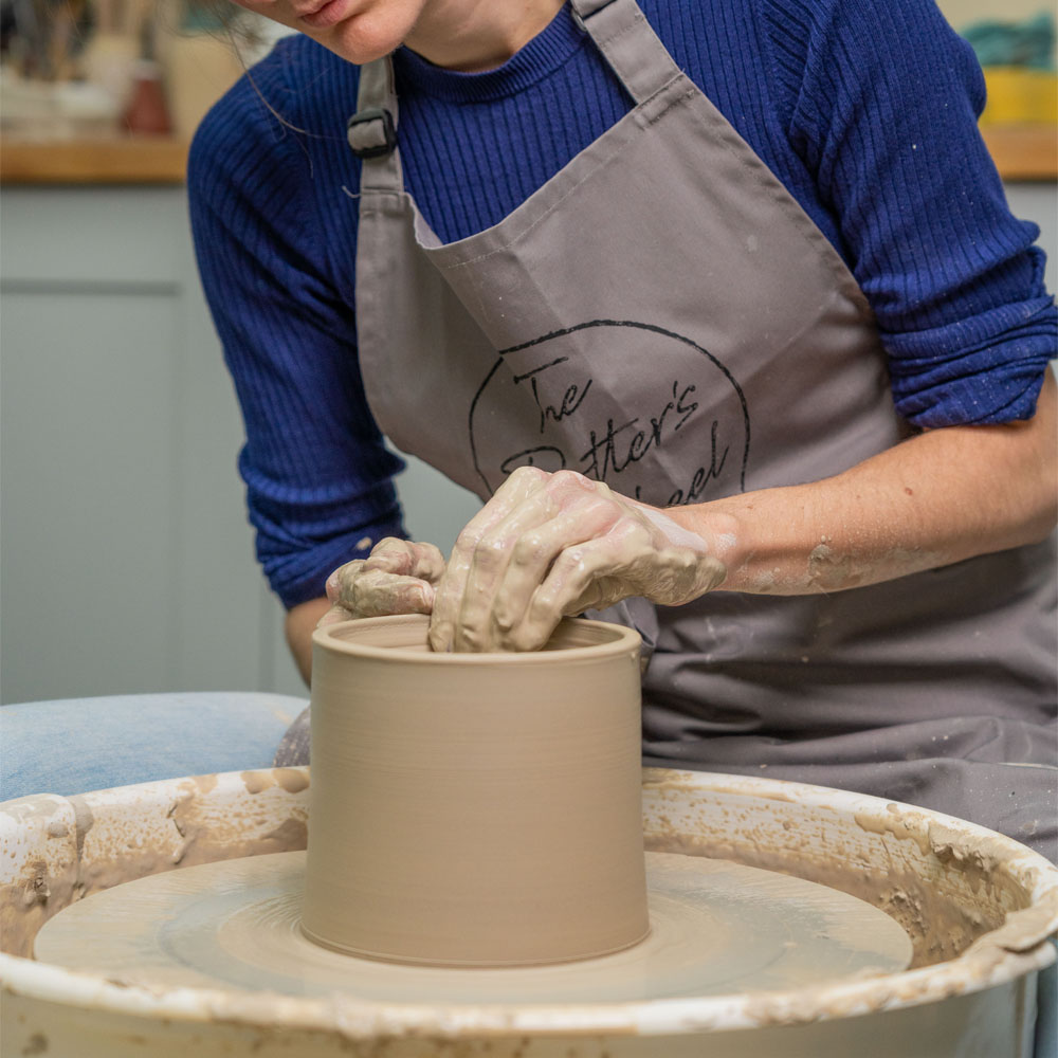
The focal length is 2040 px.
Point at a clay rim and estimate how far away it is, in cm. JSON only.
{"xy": [404, 655], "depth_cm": 71.7}
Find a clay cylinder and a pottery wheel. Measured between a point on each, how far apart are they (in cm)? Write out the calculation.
Clay cylinder: pixel (476, 797), depth ≈ 71.4 cm
Pottery wheel: pixel (281, 960), depth ≈ 73.9 cm
Offset in the image plane ≈ 9.4 cm
Depth offset = 73.9 − 71.4 = 2.5 cm
Straight-line distance = √(offset in the image plane² + depth offset²) = √(9.4² + 2.5²) = 9.7 cm
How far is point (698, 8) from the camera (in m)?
0.932
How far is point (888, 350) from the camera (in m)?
0.942
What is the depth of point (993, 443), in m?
0.917
